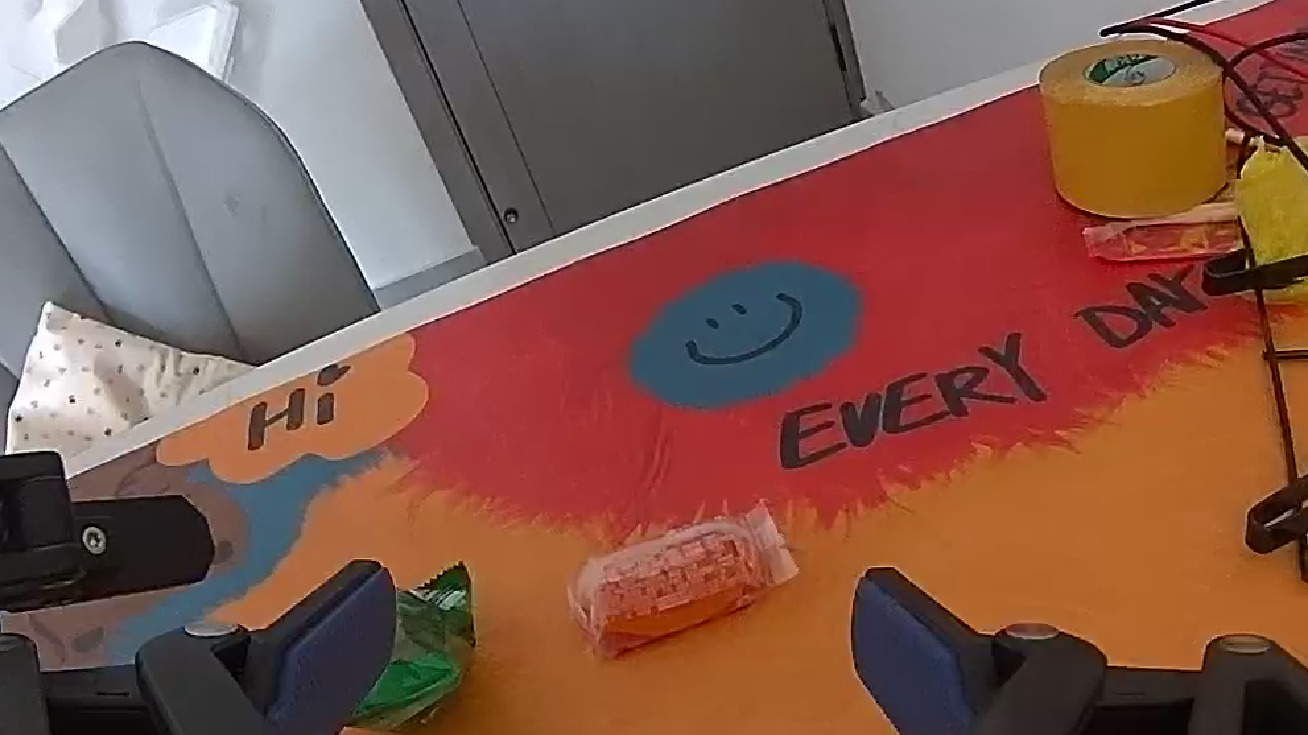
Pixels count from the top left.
From the camera's view, a person staring at the yellow tape roll at pixel (1134, 128) hears 'look at the orange snack packet at pixel (679, 579)'. Which way do they turn, left or right?
A) right
B) left
B) left

With image rows numbered from the top starting at zero, is the row number of the orange snack packet at pixel (679, 579) larger than that of the yellow tape roll at pixel (1134, 128)?
A) yes
B) no
A) yes

To tow the orange snack packet at pixel (679, 579) over to the yellow tape roll at pixel (1134, 128), which way should the robot drag it, left or right?
A) left
B) right
B) right

Moving sideways, through which edge could the yellow bag at pixel (1296, 214) leave the frame only after the longer trip: right or left?
A) left
B) right
A) left

